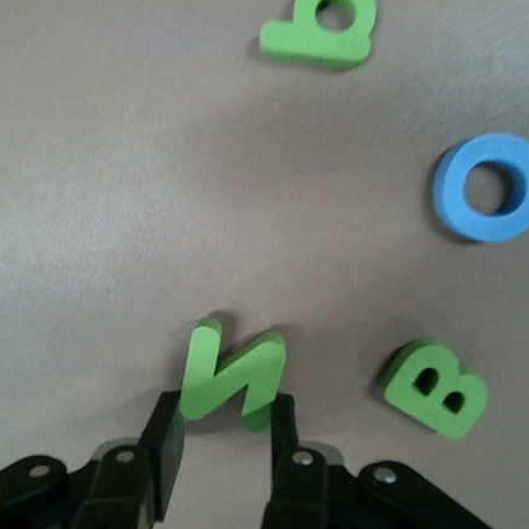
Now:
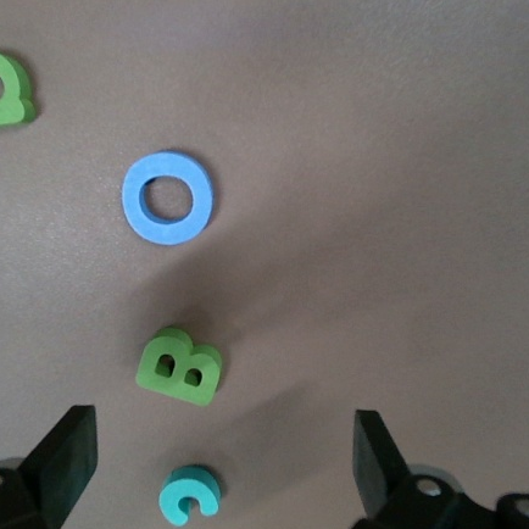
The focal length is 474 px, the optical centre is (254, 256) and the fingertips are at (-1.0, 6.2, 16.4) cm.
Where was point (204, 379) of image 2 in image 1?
[466, 408]
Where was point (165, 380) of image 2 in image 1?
[418, 398]
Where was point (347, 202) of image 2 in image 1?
out of view
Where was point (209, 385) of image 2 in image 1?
[468, 416]
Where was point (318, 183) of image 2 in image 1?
out of view
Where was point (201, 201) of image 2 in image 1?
out of view
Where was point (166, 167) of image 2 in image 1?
[509, 152]
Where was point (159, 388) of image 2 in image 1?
[406, 405]
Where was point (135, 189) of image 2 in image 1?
[465, 168]
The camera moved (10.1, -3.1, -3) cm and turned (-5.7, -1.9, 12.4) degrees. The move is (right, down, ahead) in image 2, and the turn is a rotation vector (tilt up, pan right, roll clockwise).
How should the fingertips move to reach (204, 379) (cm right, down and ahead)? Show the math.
In image 1: (466, 408)
Lens distortion: small
Without the rotation = (466, 408) rotated by (5.7, 1.9, -12.4) degrees = (503, 310)
Shift in x = 503 − 204 = 299 px
Pixels from centre = 503 − 254 = 249 px
Depth = (focal length × move right − pixels from centre × move ahead) / shift = (474 × 10.1 − 249 × (-3)) / 299 = (4787.4 − (-747)) / 299 = 5534.4 / 299 = 18.5 cm
Right of the camera = (x − centre x) × depth / focal length = (204 − 254) × 18.5 / 474 = -2.0 cm
Down from the camera = (y − centre y) × depth / focal length = (379 − 256) × 18.5 / 474 = 4.8 cm
From the fingertips = (right, down, depth) − fingertips = (-2.0, 4.8, 18.5) − (-1.0, 6.2, 16.4) = (-1.0, -1.4, 2.1) cm
Between the fingers? no
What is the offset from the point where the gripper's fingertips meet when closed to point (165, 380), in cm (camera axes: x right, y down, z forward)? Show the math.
In image 1: (418, 398)
Lens distortion: small
Without the rotation = (418, 398) rotated by (5.7, 1.9, -12.4) degrees = (454, 310)
Shift in x = 454 − 165 = 289 px
Pixels from centre = 454 − 254 = 200 px
Depth = (focal length × move right − pixels from centre × move ahead) / shift = (474 × 10.1 − 200 × (-3)) / 289 = (4787.4 − (-600)) / 289 = 5387.4 / 289 = 18.6 cm
Right of the camera = (x − centre x) × depth / focal length = (165 − 254) × 18.6 / 474 = -3.5 cm
Down from the camera = (y − centre y) × depth / focal length = (380 − 256) × 18.6 / 474 = 4.9 cm
From the fingertips = (right, down, depth) − fingertips = (-3.5, 4.9, 18.6) − (-1.0, 6.2, 16.4) = (-2.5, -1.3, 2.2) cm
Between the fingers? no
